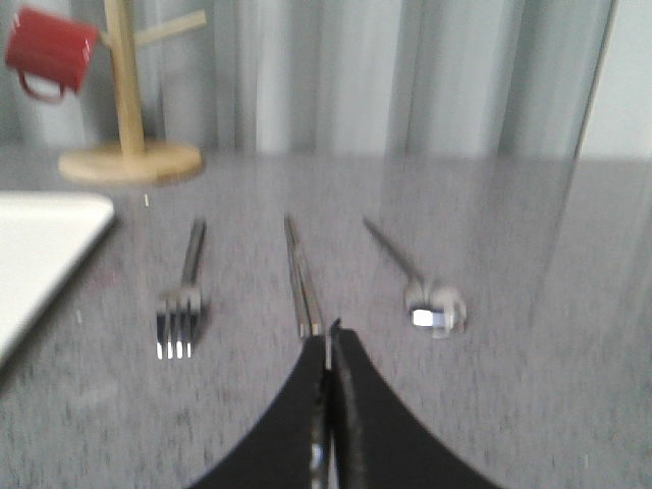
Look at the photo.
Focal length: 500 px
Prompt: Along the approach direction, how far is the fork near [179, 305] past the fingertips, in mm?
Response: 156 millimeters.

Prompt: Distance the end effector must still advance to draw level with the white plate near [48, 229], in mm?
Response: 272 millimeters.

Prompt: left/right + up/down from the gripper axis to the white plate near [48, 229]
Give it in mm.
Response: 220 millimeters left and 66 millimeters down.

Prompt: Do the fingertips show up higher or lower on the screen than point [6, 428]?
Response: Higher.

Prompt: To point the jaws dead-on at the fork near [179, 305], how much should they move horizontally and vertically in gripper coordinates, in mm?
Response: 86 millimeters left and 69 millimeters down.

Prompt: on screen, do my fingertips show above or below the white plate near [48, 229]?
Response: Below.

